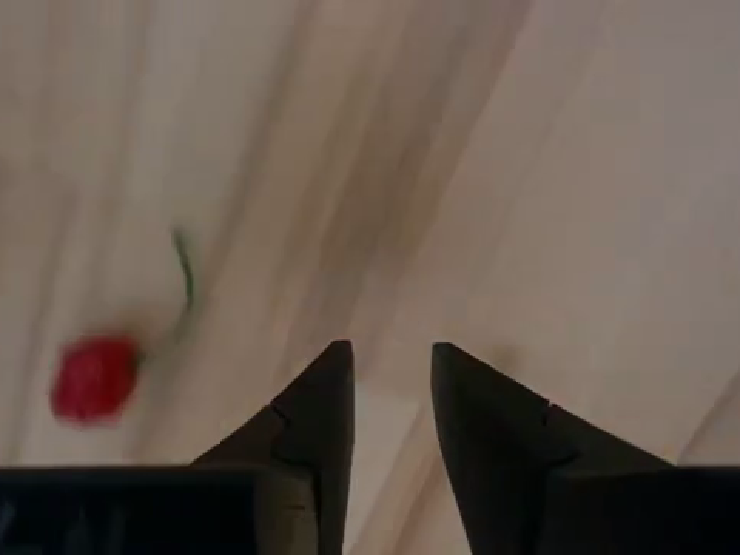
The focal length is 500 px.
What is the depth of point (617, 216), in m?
0.14
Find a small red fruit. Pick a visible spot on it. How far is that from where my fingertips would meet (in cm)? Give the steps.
Where the fingertips would meet: pixel (394, 370), depth ≈ 11.0 cm
Small red fruit: pixel (99, 369), depth ≈ 13.2 cm
Forward = object depth - fingertip depth = 13.2 - 11.0 = 2.2 cm
Right of the fingertips ≈ -7.6 cm
Down from the fingertips ≈ 0.4 cm
Distance = √(forward² + right² + down²) = √(2.2² + (-7.6)² + 0.4²) = 7.9 cm
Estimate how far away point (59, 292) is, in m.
0.14
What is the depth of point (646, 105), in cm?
13.5
